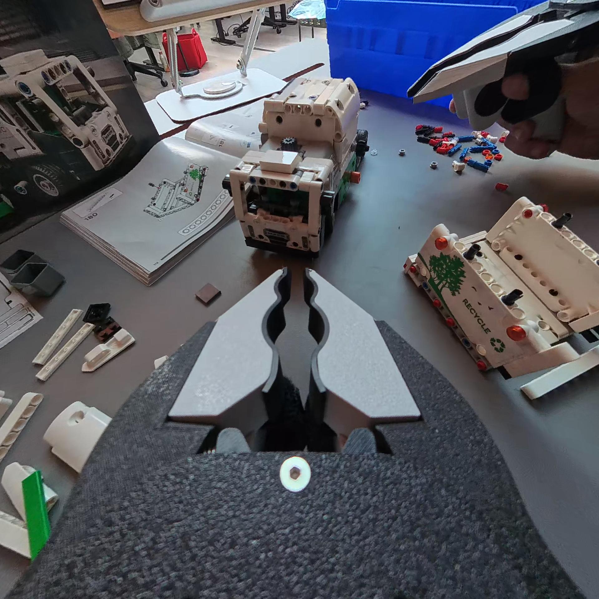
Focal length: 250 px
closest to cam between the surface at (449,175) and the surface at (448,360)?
the surface at (448,360)
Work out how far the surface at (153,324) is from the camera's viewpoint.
8.0 inches
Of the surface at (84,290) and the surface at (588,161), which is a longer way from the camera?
the surface at (588,161)
